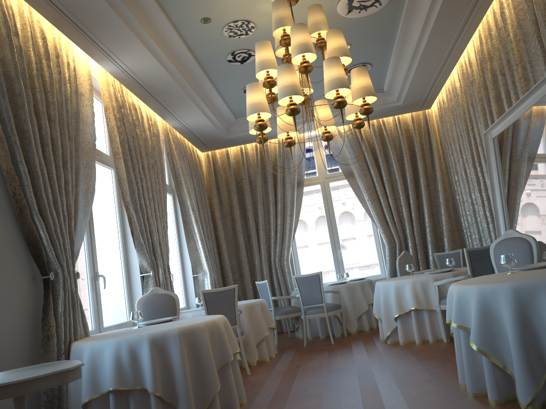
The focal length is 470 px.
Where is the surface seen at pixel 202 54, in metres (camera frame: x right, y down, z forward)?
(-0.98, -2.10, 6.59)

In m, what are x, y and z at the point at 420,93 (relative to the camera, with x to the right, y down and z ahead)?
(2.76, -2.07, 8.84)

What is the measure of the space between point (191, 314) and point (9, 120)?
138 inches

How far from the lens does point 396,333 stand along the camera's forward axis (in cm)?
648

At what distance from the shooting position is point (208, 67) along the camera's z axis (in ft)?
23.0

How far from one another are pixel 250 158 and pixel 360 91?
5.77 metres

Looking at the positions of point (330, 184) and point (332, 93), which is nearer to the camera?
point (332, 93)

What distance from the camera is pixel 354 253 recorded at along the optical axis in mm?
16420

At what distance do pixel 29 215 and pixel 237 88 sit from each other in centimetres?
458

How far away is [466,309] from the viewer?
3.63 m

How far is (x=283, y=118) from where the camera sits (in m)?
5.63

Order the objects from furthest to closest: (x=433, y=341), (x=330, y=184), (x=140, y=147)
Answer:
(x=330, y=184) → (x=140, y=147) → (x=433, y=341)

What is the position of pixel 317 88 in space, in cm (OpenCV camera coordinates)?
(80, -208, 846)

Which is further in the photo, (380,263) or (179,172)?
(380,263)

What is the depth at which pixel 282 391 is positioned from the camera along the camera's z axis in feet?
15.5

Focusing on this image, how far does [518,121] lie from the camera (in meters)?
5.51

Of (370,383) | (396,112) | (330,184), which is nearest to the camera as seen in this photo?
(370,383)

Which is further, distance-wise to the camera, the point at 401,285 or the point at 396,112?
the point at 396,112

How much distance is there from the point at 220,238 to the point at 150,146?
3.18 m

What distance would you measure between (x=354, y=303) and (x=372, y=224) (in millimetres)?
2517

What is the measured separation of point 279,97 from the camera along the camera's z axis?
4.54 meters

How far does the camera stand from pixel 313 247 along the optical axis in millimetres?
16634

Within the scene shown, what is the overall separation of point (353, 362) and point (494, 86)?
167 inches
